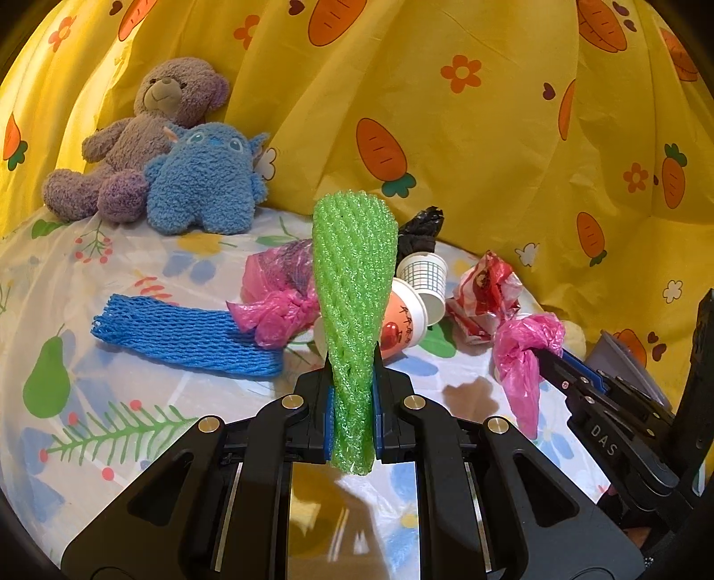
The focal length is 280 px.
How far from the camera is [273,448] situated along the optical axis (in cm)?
5.8

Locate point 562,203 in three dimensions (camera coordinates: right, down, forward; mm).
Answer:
(477, -185, 463)

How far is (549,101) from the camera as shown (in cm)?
28.1

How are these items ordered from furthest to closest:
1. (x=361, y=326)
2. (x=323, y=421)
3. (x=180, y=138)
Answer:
(x=180, y=138)
(x=361, y=326)
(x=323, y=421)

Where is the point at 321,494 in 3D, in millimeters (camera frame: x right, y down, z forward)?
(-20, 131, 131)

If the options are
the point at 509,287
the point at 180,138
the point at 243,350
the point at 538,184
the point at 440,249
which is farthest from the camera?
the point at 440,249

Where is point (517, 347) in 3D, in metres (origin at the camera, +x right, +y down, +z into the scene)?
(0.117, 0.045, 0.164)

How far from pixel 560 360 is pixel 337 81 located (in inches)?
16.02

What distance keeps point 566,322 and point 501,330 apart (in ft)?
1.622

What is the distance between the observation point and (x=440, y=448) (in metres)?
0.057

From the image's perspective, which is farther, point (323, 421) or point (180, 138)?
point (180, 138)

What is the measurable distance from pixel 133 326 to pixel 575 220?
0.801m

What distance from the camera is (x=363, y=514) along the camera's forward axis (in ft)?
0.407

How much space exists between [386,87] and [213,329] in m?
0.456

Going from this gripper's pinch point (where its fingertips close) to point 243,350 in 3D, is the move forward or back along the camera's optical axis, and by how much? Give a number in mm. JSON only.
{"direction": "forward", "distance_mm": 69}

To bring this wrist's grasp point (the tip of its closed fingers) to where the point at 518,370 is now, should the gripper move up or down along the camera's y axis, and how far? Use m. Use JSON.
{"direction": "down", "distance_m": 0.025}

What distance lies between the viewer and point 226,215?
13.30 inches

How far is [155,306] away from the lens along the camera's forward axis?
19.8 centimetres

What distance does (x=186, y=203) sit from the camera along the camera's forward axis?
0.306 meters

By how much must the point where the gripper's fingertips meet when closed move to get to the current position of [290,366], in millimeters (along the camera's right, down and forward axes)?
(-52, 33, 84)

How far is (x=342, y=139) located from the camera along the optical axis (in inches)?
16.29

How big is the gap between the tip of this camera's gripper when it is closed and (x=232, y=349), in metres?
0.116

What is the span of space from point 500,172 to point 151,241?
546 millimetres

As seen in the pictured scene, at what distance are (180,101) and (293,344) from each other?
0.461m

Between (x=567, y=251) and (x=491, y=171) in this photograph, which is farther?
(x=567, y=251)

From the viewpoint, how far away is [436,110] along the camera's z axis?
403 mm

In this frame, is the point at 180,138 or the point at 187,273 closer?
the point at 187,273
